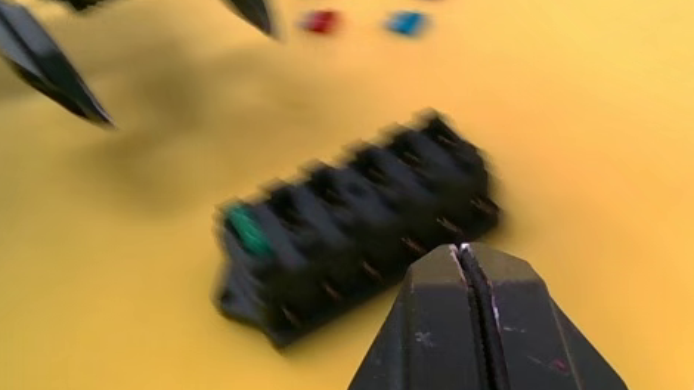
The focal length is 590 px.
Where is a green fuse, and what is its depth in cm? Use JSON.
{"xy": [242, 222], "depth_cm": 18.4}
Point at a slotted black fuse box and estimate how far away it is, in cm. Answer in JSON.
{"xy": [328, 240], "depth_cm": 18.0}
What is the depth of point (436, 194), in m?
0.19
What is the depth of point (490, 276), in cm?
7.9
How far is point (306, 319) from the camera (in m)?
0.19
